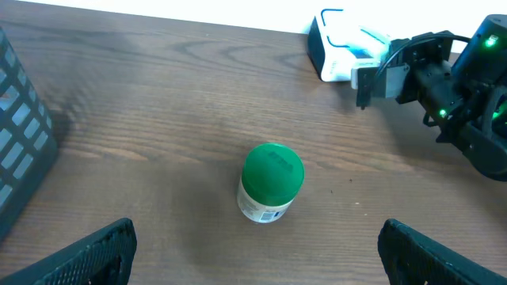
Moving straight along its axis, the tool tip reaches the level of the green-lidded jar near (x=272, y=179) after 0.151 metres.
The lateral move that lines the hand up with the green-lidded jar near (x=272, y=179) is 0.017 metres to the right.
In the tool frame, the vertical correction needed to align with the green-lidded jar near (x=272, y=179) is 0.079 metres down.
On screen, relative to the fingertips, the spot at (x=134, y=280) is lower.
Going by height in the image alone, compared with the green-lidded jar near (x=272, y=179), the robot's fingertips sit lower.
